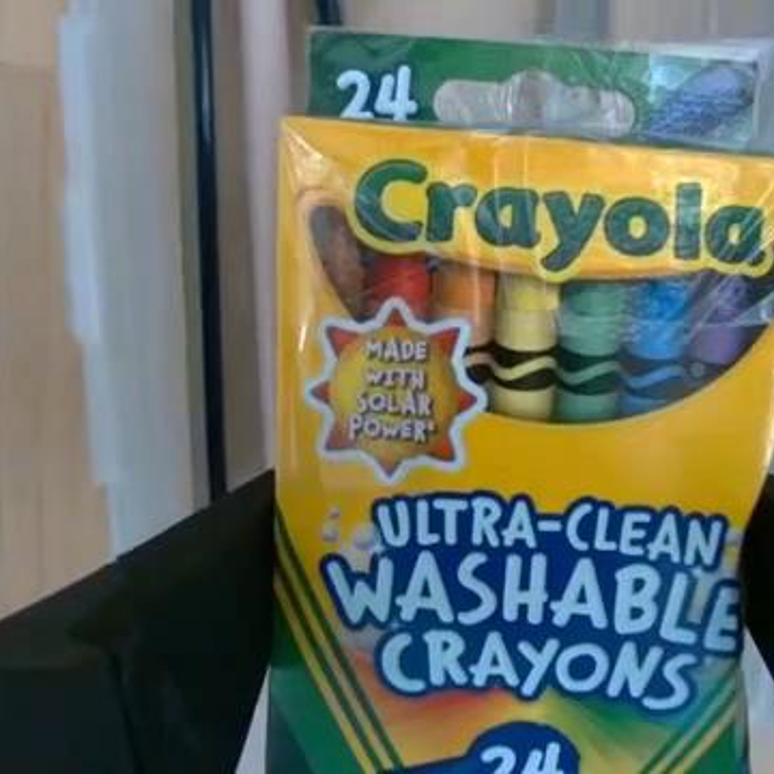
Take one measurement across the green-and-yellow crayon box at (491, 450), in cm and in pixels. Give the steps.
Physical span ≈ 5.8 cm
Endpoints: (277, 445), (771, 457)
Apparent span = √((771 − 277)² + (457 − 445)²) = 494 px
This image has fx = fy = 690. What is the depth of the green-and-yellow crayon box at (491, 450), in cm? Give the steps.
Distance from the camera = focal length × physical span / apparent span = 690 × 5.8 / 494 = 8.1 cm
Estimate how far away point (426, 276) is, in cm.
7.8
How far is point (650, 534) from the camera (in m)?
0.081
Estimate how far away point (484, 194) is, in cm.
7.6
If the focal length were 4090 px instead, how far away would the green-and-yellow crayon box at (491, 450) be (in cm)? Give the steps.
Distance from the camera = focal length × physical span / apparent span = 4090 × 5.8 / 494 = 48.0 cm
